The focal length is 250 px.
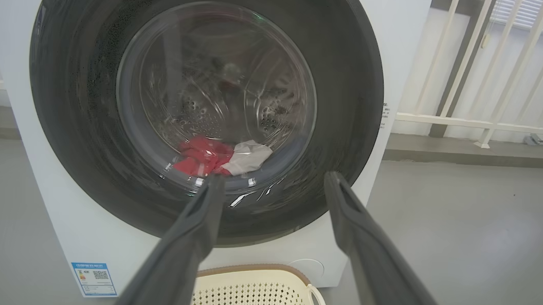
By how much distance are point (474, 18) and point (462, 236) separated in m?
1.116

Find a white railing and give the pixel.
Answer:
(494, 60)

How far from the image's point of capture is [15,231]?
0.692m

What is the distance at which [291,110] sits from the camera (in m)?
0.418

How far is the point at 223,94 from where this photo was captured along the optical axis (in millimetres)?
431

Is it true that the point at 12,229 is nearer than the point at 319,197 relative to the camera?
No

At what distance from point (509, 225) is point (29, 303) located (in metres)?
1.472

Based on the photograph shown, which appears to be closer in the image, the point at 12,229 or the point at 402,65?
the point at 402,65

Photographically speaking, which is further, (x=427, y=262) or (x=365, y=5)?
(x=427, y=262)

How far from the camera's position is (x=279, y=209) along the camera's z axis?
42.0 cm

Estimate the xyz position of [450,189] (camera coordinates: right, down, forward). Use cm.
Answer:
(81.3, 17.0, 109.4)

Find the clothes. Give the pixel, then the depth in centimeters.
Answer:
(214, 156), 48.2 centimeters

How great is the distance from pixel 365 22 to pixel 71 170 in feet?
1.448

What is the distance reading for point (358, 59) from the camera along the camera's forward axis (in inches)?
12.46

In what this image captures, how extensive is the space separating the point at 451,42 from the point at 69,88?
5.267ft

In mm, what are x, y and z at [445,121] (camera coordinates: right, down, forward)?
(1051, -182, 1432)

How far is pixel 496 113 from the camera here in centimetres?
139.5

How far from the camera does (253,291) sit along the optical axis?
1.745ft

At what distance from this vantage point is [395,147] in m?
1.325
